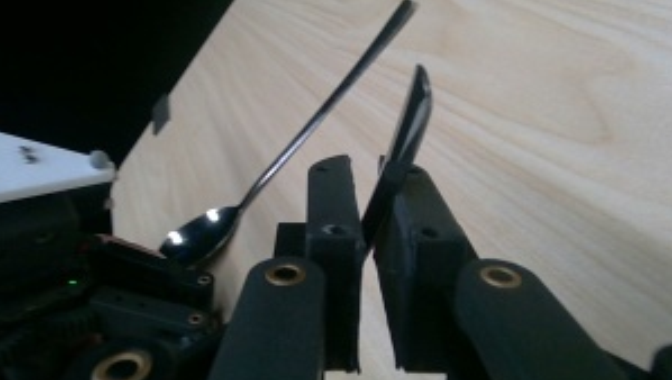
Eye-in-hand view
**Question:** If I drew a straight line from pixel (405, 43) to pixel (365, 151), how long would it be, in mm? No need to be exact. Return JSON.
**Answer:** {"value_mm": 53}

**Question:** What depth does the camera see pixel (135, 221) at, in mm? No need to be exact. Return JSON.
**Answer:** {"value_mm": 358}

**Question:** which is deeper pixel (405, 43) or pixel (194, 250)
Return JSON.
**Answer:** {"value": "pixel (194, 250)"}

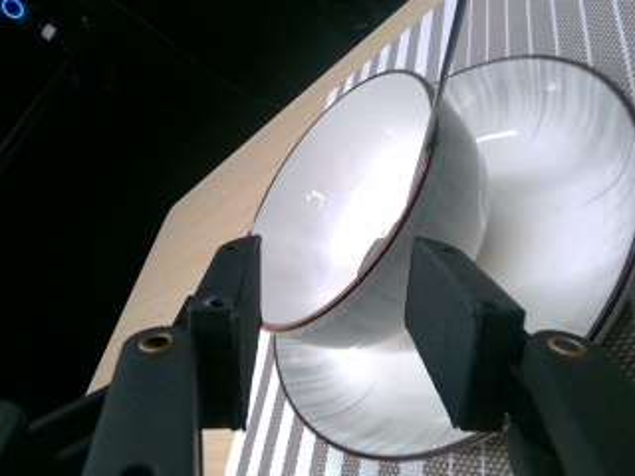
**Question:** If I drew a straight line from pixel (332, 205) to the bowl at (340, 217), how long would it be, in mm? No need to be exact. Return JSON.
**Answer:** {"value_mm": 7}

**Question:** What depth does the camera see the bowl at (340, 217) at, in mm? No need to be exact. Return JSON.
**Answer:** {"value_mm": 224}

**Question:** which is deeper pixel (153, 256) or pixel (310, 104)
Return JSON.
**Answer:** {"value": "pixel (153, 256)"}

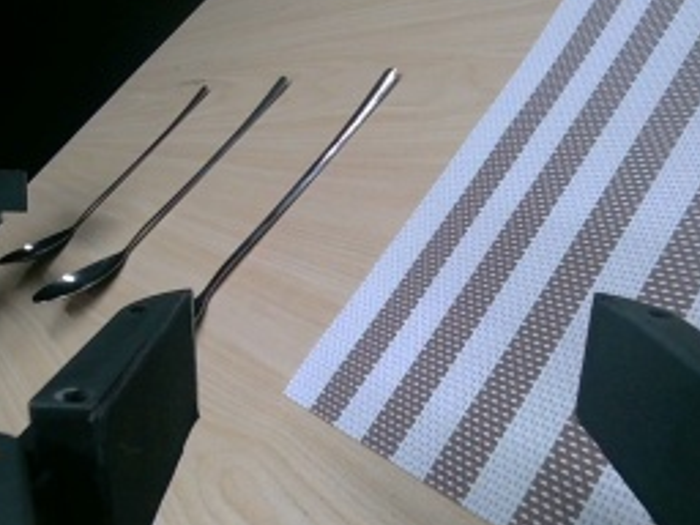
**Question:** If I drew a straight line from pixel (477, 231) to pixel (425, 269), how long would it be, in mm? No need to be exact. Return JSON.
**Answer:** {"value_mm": 19}

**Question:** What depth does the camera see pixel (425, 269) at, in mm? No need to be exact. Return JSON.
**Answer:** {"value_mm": 182}

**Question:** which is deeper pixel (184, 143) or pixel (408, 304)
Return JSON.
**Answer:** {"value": "pixel (184, 143)"}

